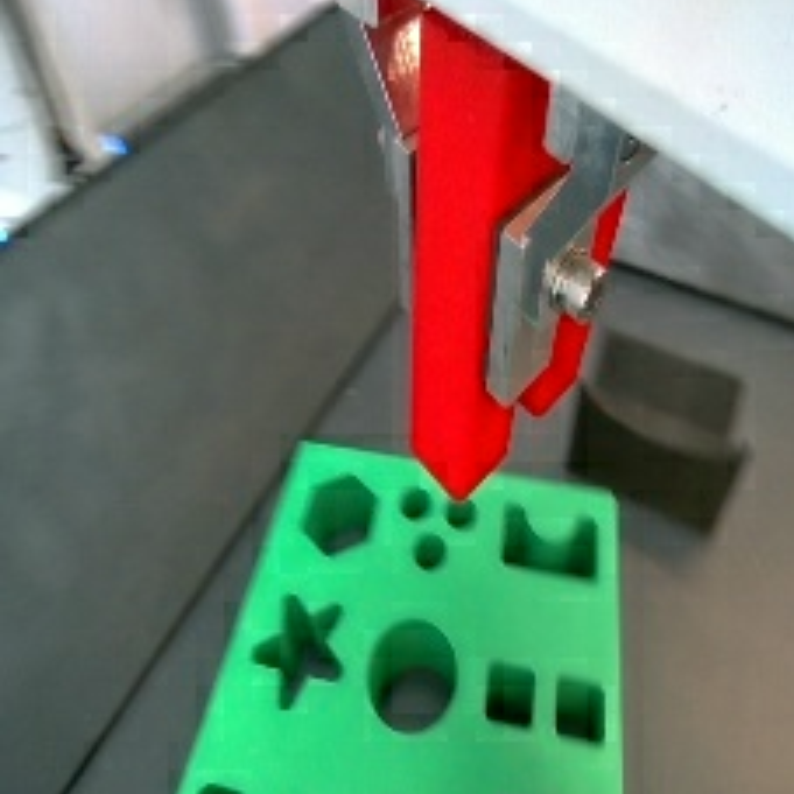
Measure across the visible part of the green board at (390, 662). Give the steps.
Physical size ≈ 23.1 cm
Endpoints: (225, 662), (617, 662)
Size in pixels = 617 - 225 = 392 px
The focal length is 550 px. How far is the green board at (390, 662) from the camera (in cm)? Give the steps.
Distance from the camera = focal length * physical size / size in pixels = 550 * 23.1 / 392 = 32.4 cm
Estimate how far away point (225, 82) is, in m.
0.475
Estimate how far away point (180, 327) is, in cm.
41.8
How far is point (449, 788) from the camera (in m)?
0.286
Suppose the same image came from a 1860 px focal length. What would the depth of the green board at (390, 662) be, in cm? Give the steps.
Distance from the camera = focal length * physical size / size in pixels = 1860 * 23.1 / 392 = 109.6 cm
